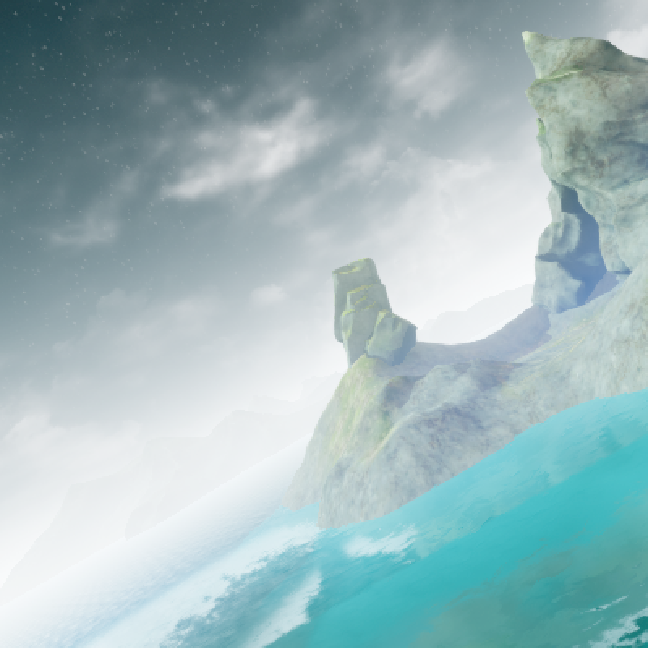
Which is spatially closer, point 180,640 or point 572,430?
point 572,430

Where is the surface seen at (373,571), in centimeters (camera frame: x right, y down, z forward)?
(345, 1643, 3667)

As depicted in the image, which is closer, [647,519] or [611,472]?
[647,519]

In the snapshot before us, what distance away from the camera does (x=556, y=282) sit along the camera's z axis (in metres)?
64.1

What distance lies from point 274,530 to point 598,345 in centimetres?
4733

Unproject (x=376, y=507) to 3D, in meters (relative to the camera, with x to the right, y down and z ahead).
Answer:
(4.22, 14.05, 41.75)

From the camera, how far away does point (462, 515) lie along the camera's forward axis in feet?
116

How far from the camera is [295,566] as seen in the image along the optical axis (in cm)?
5851

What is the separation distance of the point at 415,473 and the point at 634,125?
122 feet

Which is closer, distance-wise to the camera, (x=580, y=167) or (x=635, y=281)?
(x=635, y=281)

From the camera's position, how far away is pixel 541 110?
5078cm

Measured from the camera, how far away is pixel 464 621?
30.6m

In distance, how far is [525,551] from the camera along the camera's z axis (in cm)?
3108

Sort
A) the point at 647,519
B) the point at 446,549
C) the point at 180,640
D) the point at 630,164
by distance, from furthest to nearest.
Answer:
the point at 180,640 > the point at 630,164 > the point at 446,549 > the point at 647,519

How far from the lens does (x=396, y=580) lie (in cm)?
3547

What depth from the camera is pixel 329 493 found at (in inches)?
1907

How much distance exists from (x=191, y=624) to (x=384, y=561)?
1562 inches

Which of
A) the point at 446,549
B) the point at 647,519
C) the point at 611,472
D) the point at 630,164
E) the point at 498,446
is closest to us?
the point at 647,519

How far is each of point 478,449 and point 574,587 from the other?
14.6 m

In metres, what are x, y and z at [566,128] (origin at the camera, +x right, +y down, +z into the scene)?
(23.98, -19.33, 48.61)

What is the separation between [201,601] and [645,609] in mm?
57420

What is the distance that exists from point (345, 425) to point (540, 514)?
35.4 metres

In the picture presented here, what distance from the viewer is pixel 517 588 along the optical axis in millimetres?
29021
